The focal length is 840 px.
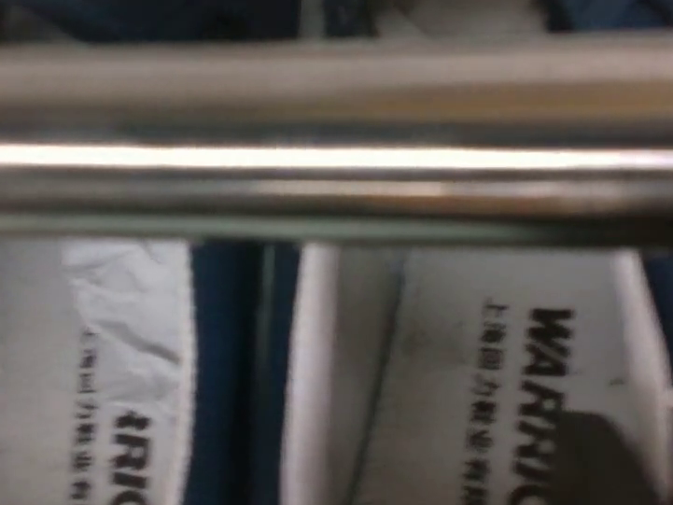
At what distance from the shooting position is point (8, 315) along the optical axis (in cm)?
15.2

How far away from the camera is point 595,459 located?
0.10 meters

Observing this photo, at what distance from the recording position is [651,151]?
0.219ft

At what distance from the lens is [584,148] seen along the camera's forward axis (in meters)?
0.07
